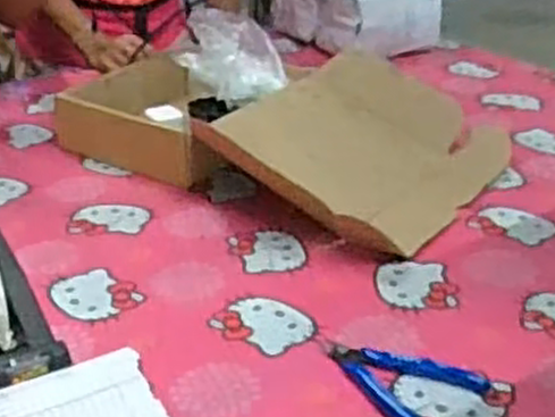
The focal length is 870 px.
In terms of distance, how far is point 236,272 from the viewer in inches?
31.88

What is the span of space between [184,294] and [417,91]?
478mm

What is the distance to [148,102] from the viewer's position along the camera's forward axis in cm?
112.2

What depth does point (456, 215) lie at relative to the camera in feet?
3.088

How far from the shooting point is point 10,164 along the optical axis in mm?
1010

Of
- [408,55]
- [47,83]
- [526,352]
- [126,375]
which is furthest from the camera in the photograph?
[408,55]

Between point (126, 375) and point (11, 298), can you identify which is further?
point (11, 298)

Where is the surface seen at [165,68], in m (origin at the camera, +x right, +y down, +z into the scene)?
(-0.149, -0.186, 1.140)

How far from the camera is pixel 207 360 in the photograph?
27.24 inches

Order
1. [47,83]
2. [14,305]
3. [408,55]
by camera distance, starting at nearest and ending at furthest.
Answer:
[14,305] < [47,83] < [408,55]

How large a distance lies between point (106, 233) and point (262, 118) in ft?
0.880

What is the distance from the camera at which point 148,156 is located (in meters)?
0.992

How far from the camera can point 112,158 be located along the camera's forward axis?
39.86 inches

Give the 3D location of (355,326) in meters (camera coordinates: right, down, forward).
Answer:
(0.064, 0.098, 0.741)

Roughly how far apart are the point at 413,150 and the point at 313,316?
1.182 feet

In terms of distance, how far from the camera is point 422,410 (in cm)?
65.8

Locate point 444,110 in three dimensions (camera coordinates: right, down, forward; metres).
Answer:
(0.203, -0.121, 1.099)

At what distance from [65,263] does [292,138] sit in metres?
0.342

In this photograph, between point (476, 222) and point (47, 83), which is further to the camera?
point (47, 83)

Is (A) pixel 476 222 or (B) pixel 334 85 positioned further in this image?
(B) pixel 334 85

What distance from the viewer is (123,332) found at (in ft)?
2.357

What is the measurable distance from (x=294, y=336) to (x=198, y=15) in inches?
22.07

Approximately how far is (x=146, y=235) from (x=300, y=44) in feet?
2.335
